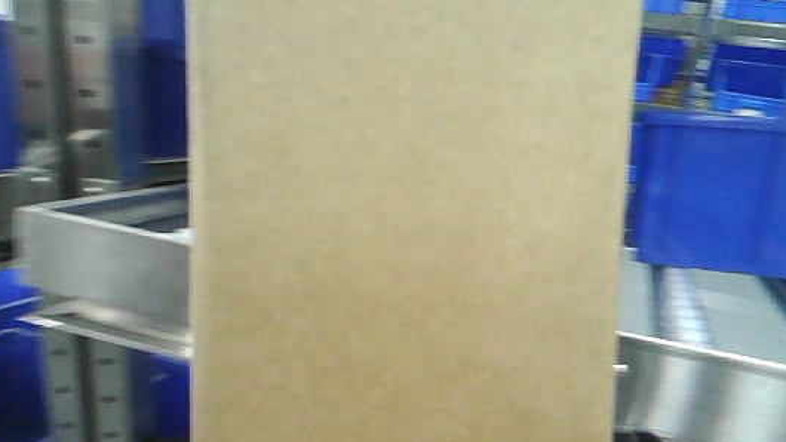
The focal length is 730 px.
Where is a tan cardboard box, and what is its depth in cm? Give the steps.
Location: (402, 292)
Edge pixels: (192, 307), (616, 307)
Size in pixels = 616 - 192 = 424 px
Real size: about 5.0 cm
Depth = focal length * real size / size in pixels = 730 * 5.0 / 424 = 8.6 cm
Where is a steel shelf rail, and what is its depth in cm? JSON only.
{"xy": [736, 398], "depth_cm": 51.5}
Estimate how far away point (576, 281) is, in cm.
8.6
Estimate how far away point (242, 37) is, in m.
0.082
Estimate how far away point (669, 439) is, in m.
0.537
